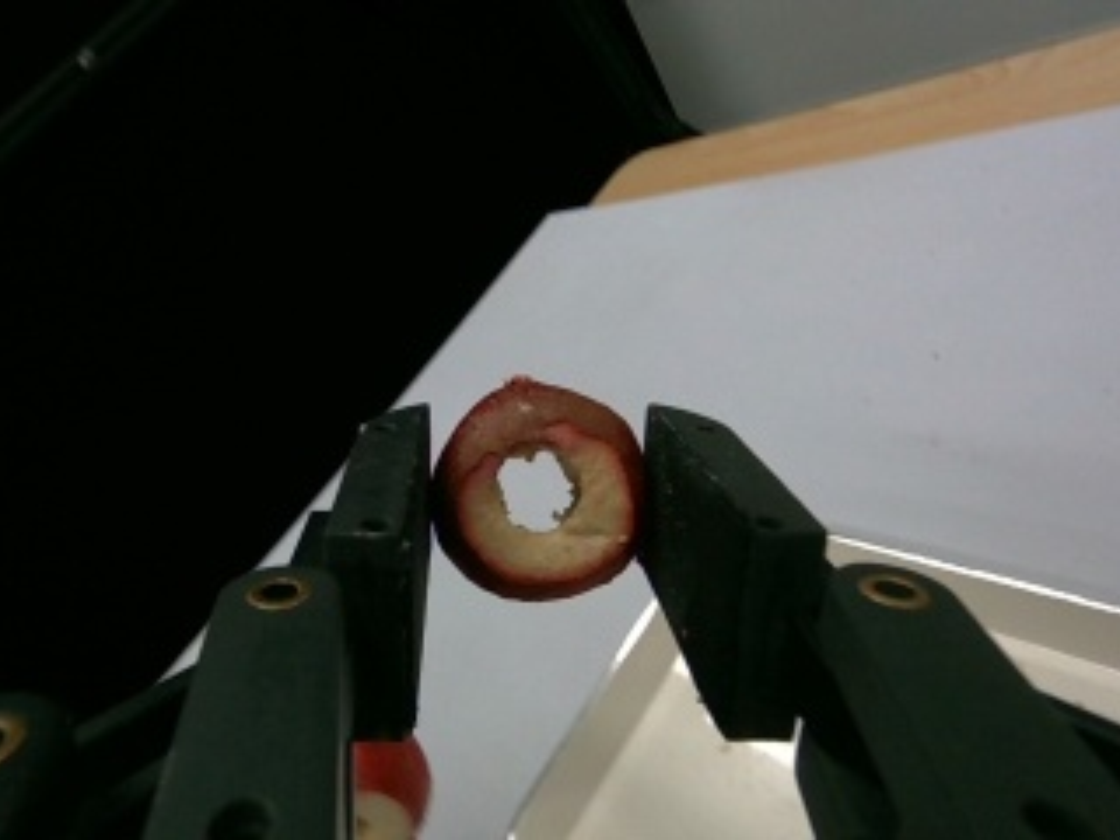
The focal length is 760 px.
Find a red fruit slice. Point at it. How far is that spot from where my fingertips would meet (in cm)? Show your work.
Where the fingertips would meet: pixel (531, 463), depth ≈ 11.2 cm
Red fruit slice: pixel (530, 418), depth ≈ 8.1 cm
Ahead = object depth − fingertip depth = 8.1 − 11.2 = -3.1 cm
Right of the fingertips ≈ -0.3 cm
Down from the fingertips ≈ -0.7 cm
Straight-line distance = √(ahead² + right² + down²) = √((-3.1)² + (-0.3)² + (-0.7)²) = 3.2 cm
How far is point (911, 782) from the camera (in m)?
0.049
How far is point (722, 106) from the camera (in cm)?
165.8
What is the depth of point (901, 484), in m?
0.252
